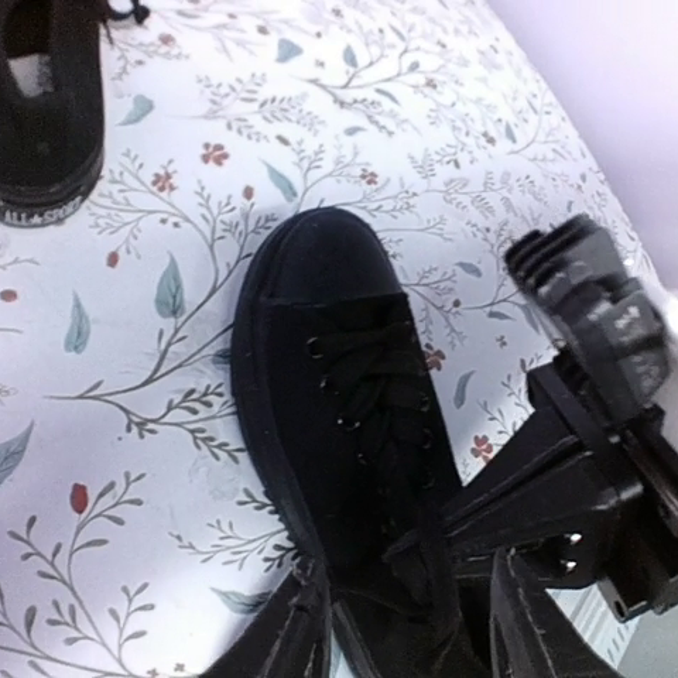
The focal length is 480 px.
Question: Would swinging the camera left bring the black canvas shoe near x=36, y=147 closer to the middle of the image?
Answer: Yes.

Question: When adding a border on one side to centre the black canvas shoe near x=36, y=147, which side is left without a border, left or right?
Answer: Right.

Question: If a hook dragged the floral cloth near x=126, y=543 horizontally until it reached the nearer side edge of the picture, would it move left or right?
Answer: Left.

